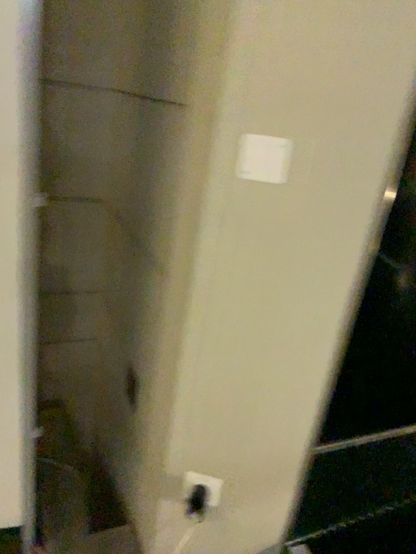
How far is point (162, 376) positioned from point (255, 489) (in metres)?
0.40

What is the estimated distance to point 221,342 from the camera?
1.04 metres

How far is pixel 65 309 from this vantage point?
1.73 m

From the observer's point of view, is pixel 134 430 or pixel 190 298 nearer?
pixel 190 298

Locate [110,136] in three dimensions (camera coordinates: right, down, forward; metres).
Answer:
(-0.30, -0.42, 1.42)

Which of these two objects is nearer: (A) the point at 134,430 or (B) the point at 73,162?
(A) the point at 134,430

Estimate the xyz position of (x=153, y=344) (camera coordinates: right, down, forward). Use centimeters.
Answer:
(-12, 17, 106)

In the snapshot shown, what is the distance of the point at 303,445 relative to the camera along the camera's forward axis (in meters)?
1.15

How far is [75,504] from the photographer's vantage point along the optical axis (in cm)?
143

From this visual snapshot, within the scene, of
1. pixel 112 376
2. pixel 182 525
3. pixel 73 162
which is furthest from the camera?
pixel 112 376

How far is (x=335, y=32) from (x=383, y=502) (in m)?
1.32

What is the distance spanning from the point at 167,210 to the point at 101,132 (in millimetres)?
559

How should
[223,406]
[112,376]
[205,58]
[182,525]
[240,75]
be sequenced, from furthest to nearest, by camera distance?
[112,376]
[182,525]
[223,406]
[205,58]
[240,75]

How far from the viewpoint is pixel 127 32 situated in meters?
1.14

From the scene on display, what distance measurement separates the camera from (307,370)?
3.46 feet

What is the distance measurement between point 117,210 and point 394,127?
92cm

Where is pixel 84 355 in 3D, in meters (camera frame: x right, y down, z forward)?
(-0.48, 0.33, 1.81)

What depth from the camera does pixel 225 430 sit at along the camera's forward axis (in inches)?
43.5

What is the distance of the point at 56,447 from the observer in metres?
1.57

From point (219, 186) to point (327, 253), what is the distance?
10.4 inches

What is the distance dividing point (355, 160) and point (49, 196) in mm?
866

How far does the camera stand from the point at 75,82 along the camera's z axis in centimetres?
134

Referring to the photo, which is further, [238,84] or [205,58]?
[205,58]
